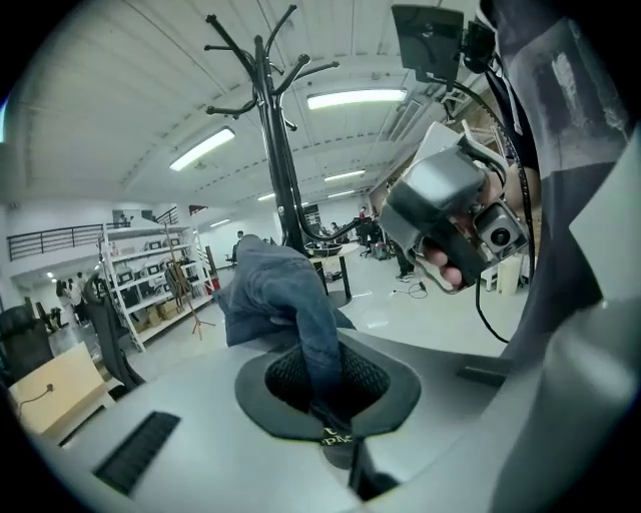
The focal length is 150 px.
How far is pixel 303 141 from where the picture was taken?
2751mm

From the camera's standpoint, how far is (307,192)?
4.935 metres

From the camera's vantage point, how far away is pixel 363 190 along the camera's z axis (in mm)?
5035

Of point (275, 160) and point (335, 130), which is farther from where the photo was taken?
point (335, 130)

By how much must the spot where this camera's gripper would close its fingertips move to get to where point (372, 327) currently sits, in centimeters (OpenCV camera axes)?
(56.3, 74.7, 145.0)

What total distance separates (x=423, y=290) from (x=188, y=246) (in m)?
5.046

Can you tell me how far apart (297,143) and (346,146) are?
1.090 meters

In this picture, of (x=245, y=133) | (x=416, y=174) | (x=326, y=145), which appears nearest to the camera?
(x=416, y=174)

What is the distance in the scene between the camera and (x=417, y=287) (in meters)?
2.103

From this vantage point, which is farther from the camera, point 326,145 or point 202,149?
point 326,145

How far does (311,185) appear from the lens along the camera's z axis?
16.133ft

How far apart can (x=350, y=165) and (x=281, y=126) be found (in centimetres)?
509.8

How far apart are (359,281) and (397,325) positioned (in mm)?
1423

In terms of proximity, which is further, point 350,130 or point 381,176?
point 381,176

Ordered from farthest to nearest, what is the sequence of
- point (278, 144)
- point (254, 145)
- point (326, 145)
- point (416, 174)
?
point (326, 145), point (254, 145), point (278, 144), point (416, 174)

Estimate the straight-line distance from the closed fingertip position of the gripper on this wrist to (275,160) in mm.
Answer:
304

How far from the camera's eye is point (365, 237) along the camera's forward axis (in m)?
4.625

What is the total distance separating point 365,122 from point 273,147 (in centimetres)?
335.6

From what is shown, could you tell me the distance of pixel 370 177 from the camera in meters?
4.852

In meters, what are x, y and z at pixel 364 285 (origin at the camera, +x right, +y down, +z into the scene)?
(0.778, 0.529, 2.661)

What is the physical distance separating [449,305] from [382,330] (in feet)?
3.050

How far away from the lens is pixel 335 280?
3.258 m

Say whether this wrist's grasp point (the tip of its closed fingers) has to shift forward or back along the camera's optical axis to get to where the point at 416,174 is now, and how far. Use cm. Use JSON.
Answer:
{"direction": "back", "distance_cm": 4.7}

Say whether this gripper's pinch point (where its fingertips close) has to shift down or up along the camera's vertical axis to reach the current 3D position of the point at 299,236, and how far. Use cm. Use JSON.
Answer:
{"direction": "up", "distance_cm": 9.2}

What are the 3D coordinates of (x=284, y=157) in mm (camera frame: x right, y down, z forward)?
(-74, -199, 271)

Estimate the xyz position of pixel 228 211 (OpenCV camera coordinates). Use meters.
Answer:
(-3.156, -1.510, 4.597)

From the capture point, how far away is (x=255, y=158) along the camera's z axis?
2917 millimetres
